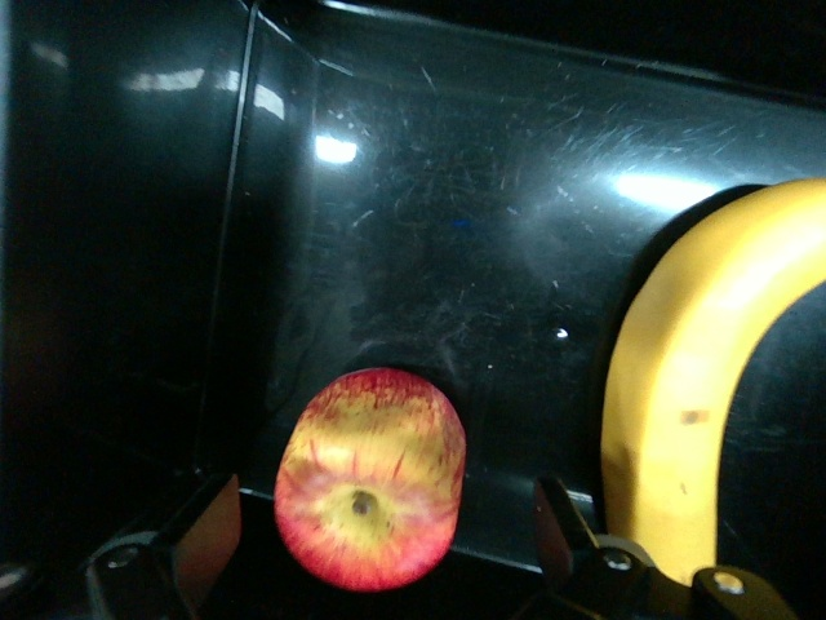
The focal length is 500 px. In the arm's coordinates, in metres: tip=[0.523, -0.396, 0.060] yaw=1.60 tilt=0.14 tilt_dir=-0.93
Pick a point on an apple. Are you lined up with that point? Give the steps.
Apple: at (371, 496)
Going straight down, the gripper lands at: (385, 504)
Error right in the picture ≈ -0.004 m
Error up in the picture ≈ 0.006 m
Picture right, in the arm's axes = (cos(yaw), sin(yaw)) = (cos(1.60), sin(1.60)) = (-0.029, 1.000)
Picture up, in the arm's axes = (-sin(yaw), cos(yaw)) = (-1.000, -0.029)
Move = error right · picture right + error up · picture up = -0.004 · (-0.029, 1.000) + 0.006 · (-1.000, -0.029) = (-0.006, -0.004) m
Target = tip + move = (0.523, -0.396) + (-0.006, -0.004) = (0.517, -0.400) m
Length of the move = √((-0.006)² + (-0.004)²) = 0.007 m
Lined up (within 0.02 m)? 0.007 < 0.02, so yes
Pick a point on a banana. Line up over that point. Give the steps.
Banana: at (691, 402)
Going straight down, the gripper lands at: (385, 504)
Error right in the picture ≈ 0.099 m
Error up in the picture ≈ 0.032 m
Picture right, in the arm's axes = (cos(yaw), sin(yaw)) = (cos(1.60), sin(1.60)) = (-0.029, 1.000)
Picture up, in the arm's axes = (-sin(yaw), cos(yaw)) = (-1.000, -0.029)
Move = error right · picture right + error up · picture up = 0.099 · (-0.029, 1.000) + 0.032 · (-1.000, -0.029) = (-0.035, 0.098) m
Target = tip + move = (0.523, -0.396) + (-0.035, 0.098) = (0.488, -0.298) m
Length of the move = √((-0.035)² + 0.098²) = 0.104 m
Already lined up (within 0.02 m)? 0.104 ≥ 0.02, so no
